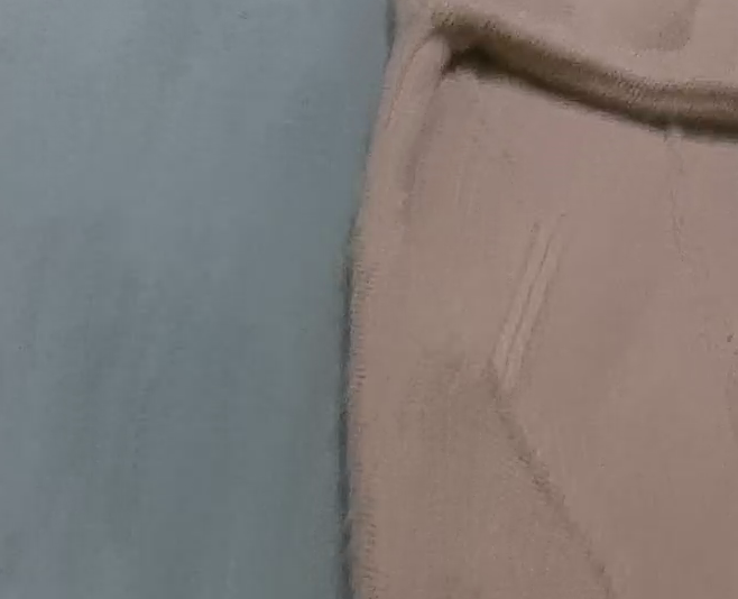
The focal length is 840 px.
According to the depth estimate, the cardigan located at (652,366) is 23.1 centimetres from the camera.
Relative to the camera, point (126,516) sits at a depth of 17.3 centimetres.
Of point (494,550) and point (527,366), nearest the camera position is point (494,550).
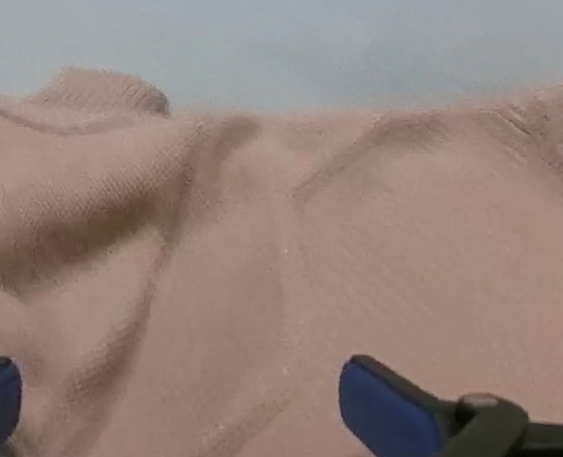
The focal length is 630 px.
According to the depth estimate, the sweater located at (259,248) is 23.1 centimetres from the camera.
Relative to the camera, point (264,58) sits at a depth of 38.6 centimetres.
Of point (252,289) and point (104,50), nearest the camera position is point (252,289).
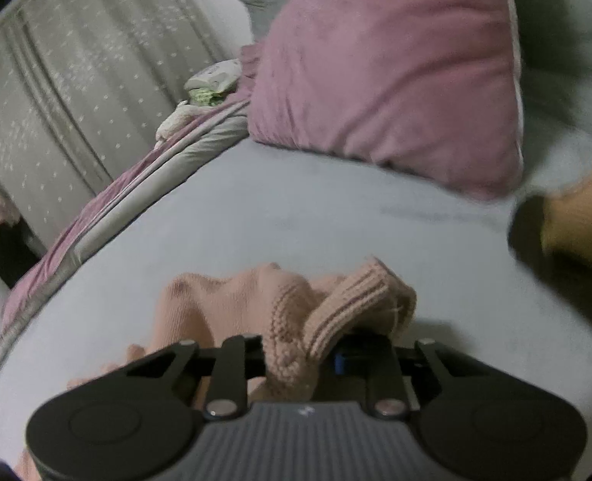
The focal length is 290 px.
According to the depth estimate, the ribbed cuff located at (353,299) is 9.5 centimetres from the camera.
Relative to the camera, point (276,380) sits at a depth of 8.8 centimetres.
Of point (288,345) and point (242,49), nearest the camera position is point (288,345).
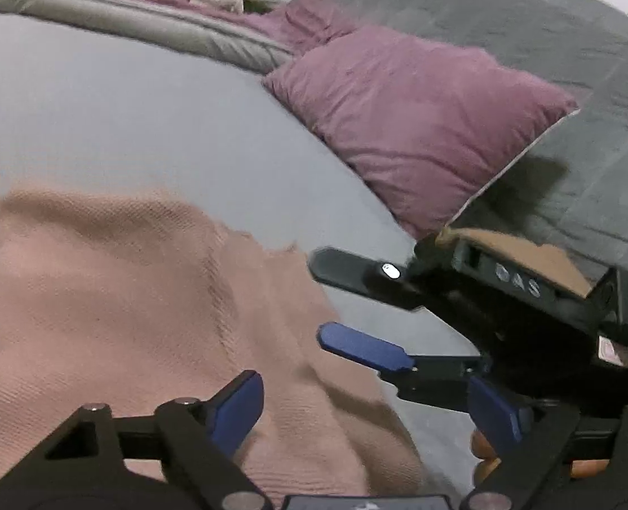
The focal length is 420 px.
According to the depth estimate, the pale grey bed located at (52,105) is 46.5 centimetres from the camera.
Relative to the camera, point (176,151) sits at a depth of 52.6 centimetres.
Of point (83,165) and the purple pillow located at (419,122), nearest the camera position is point (83,165).
